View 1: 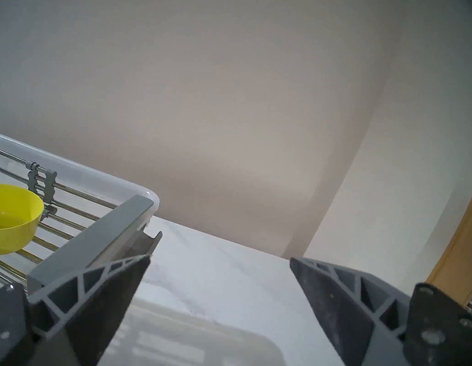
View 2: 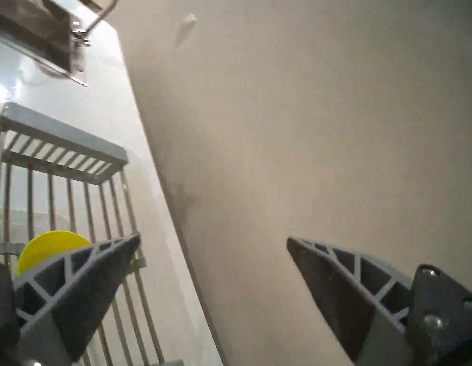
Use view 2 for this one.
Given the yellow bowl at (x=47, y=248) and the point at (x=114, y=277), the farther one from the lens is the yellow bowl at (x=47, y=248).
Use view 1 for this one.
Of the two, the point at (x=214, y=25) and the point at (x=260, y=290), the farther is the point at (x=214, y=25).
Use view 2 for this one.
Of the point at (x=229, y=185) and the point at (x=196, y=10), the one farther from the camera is the point at (x=196, y=10).
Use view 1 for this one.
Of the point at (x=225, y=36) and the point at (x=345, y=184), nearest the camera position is the point at (x=225, y=36).
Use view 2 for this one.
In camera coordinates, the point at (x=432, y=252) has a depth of 72.8 centimetres.
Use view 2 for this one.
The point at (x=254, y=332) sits 92.6 centimetres from the camera.
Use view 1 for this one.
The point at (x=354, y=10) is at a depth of 90.1 centimetres.
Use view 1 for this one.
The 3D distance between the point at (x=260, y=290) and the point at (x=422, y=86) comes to 99.4 centimetres.
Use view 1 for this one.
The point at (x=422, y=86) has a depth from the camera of 79.1 centimetres.
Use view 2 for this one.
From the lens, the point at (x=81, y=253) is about 7.7 centimetres away.
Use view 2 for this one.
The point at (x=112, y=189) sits 40.7 centimetres from the camera.
